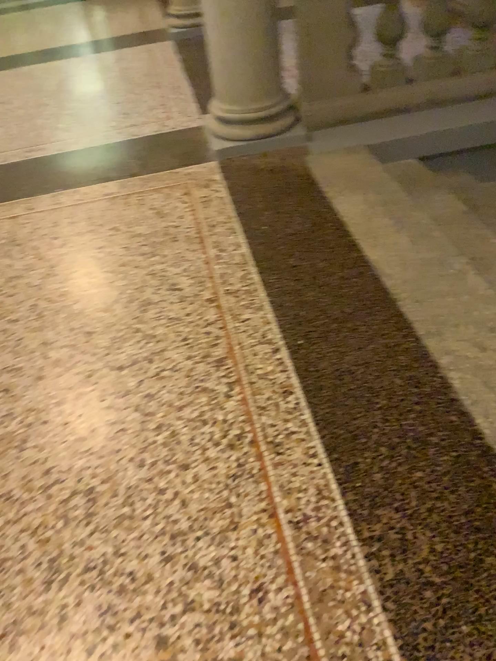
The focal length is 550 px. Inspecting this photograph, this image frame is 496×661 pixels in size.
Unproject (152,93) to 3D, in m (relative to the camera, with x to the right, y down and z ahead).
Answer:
(-0.74, -1.80, 4.27)

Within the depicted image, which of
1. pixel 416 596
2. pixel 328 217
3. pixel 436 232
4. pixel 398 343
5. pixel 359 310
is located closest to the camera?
pixel 416 596

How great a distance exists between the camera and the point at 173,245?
100 inches

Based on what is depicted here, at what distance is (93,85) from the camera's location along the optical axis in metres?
4.59

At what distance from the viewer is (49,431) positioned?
178cm

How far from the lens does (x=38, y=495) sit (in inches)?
63.1

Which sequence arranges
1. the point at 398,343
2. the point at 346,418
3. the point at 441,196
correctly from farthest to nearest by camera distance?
the point at 441,196 → the point at 398,343 → the point at 346,418

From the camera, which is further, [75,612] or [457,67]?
[457,67]

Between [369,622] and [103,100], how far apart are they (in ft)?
13.4

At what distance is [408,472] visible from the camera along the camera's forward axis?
4.99 ft

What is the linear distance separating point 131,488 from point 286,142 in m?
2.29

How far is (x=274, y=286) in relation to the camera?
7.27ft

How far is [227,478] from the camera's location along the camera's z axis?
5.19 feet

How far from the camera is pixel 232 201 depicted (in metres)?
2.78

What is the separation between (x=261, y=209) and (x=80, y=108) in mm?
2271

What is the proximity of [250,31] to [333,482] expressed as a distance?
236cm

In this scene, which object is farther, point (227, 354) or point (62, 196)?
point (62, 196)

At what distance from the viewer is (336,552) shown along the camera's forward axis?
138 cm

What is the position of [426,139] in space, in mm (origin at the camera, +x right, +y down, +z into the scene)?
(1044, -1071, 3184)

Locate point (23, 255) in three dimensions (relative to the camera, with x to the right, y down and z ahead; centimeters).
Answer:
(-108, -33, 263)

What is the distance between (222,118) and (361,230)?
1172 millimetres

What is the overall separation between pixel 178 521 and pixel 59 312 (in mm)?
1128

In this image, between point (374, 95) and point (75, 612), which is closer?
point (75, 612)
